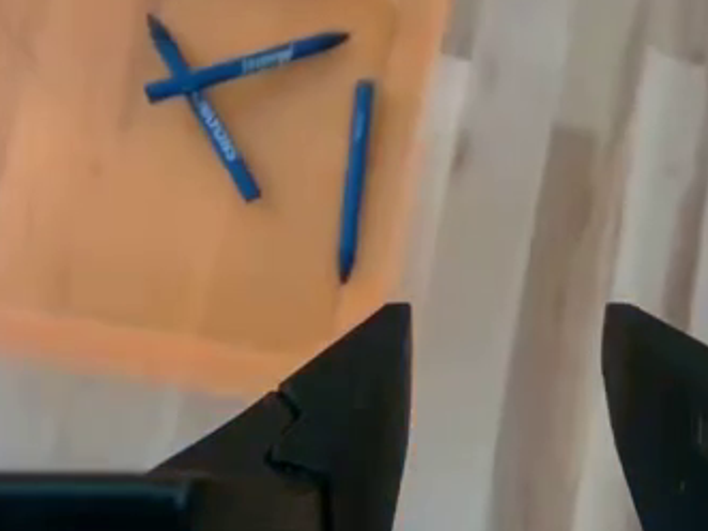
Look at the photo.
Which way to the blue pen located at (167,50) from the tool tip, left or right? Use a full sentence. Relative to the end effector, the blue pen located at (167,50) falls on the left.
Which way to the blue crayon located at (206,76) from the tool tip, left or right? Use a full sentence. Relative to the end effector, the blue crayon located at (206,76) falls on the left.
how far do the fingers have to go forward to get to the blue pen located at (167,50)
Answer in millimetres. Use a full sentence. In the pointing direction, the distance still to close between the jaws and the blue pen located at (167,50) is 197 millimetres.
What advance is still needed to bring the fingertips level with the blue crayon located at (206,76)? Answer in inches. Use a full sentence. Along the gripper's pointing direction, the blue crayon located at (206,76) lies ahead of the fingertips by 7.5 inches.
